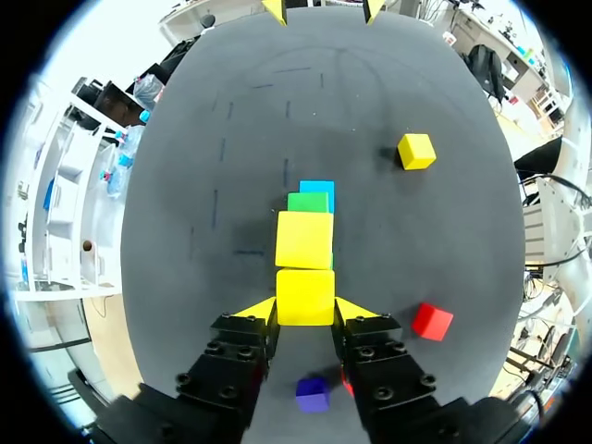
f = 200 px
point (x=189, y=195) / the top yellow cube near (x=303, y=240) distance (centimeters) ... 19.2
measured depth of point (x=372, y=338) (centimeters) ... 7.0
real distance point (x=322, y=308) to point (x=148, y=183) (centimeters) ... 31.2
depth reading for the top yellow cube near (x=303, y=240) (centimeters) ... 10.5
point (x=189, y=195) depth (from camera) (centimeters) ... 21.7
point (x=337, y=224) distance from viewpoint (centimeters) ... 19.3
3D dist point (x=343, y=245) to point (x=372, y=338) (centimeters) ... 12.4
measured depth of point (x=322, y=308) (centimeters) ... 9.5
